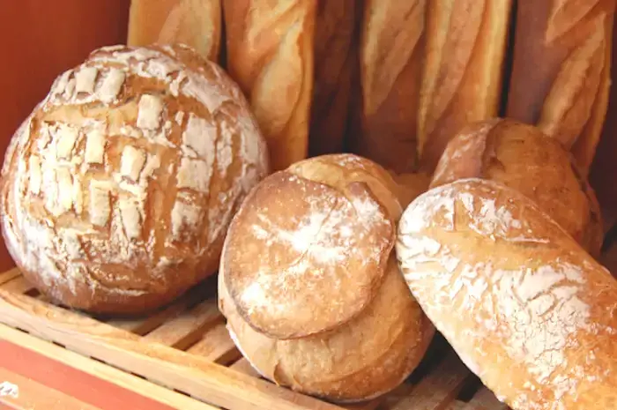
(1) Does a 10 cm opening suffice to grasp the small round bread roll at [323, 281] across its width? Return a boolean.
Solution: False
